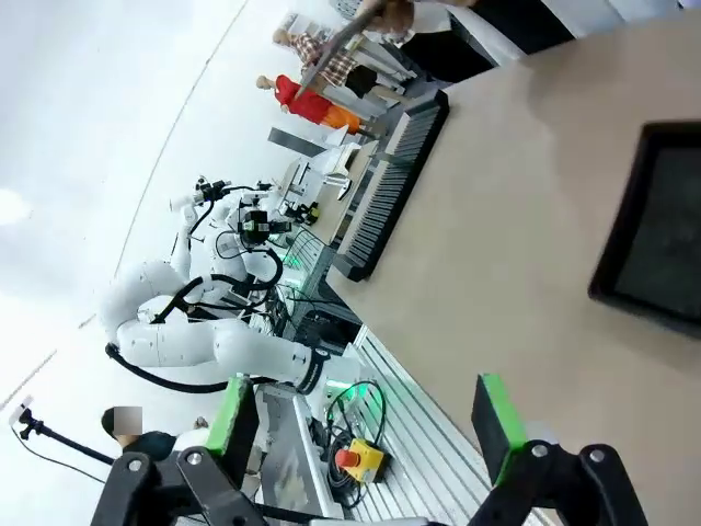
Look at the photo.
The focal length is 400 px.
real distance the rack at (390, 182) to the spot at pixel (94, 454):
86 cm
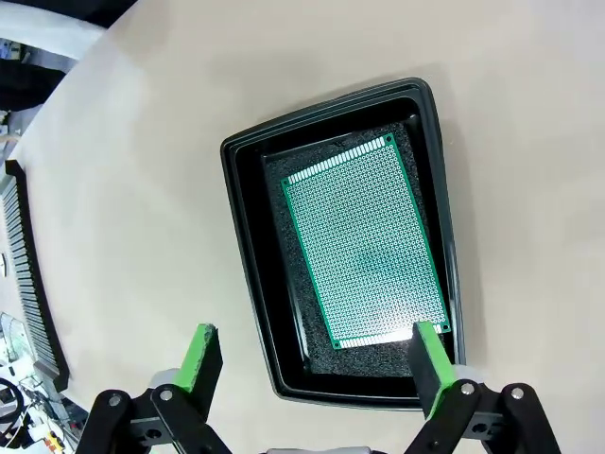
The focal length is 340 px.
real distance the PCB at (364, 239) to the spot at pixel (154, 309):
26 cm
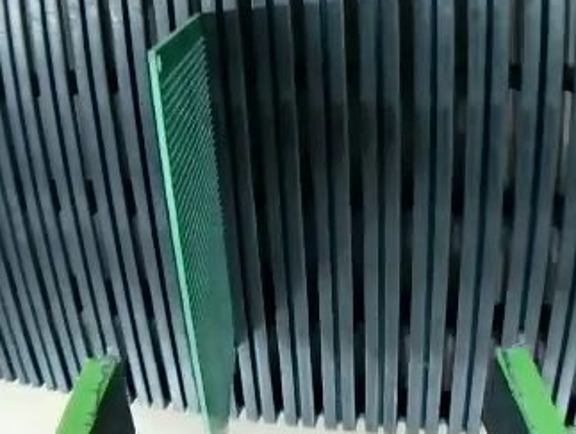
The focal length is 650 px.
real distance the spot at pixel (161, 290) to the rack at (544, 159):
14 cm
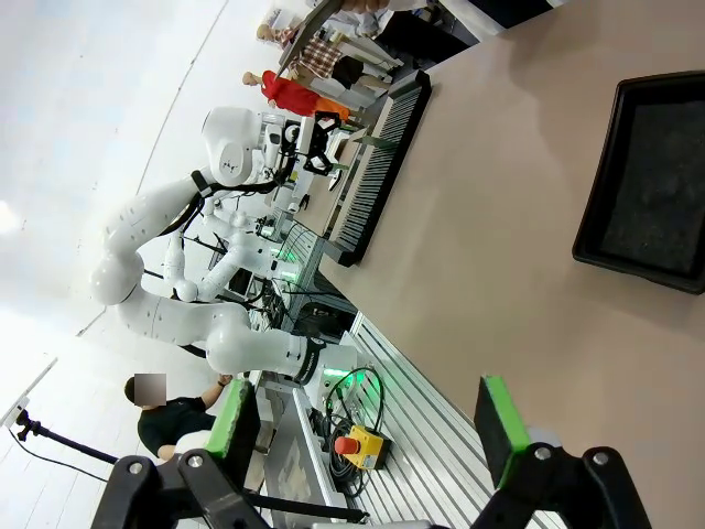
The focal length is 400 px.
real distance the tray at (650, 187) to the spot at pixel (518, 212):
19 cm
